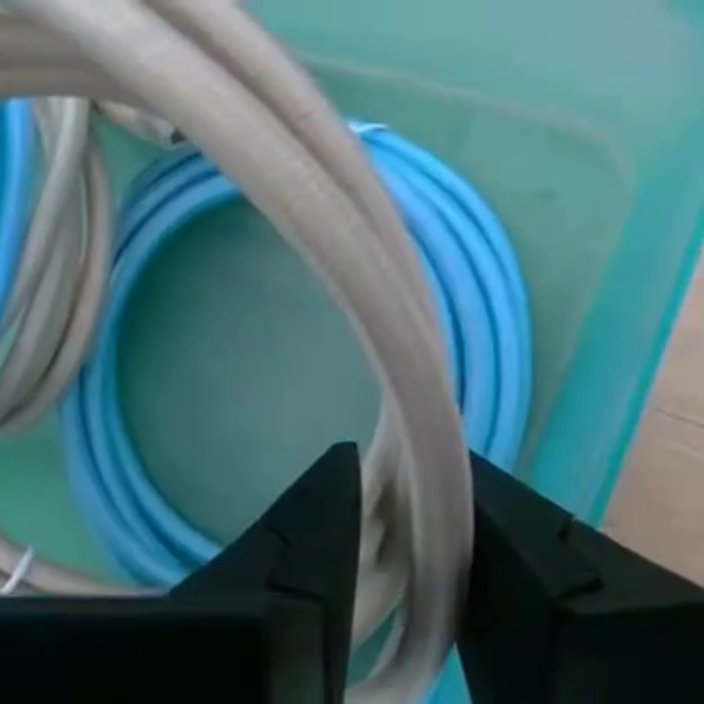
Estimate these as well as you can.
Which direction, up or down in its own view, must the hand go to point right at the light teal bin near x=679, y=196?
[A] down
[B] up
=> B
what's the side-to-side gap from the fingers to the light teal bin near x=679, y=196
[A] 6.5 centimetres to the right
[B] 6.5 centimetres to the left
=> A
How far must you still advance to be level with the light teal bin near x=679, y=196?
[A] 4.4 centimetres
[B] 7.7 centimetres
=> A
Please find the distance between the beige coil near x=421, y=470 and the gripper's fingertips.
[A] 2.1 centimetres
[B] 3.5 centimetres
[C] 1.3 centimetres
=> B
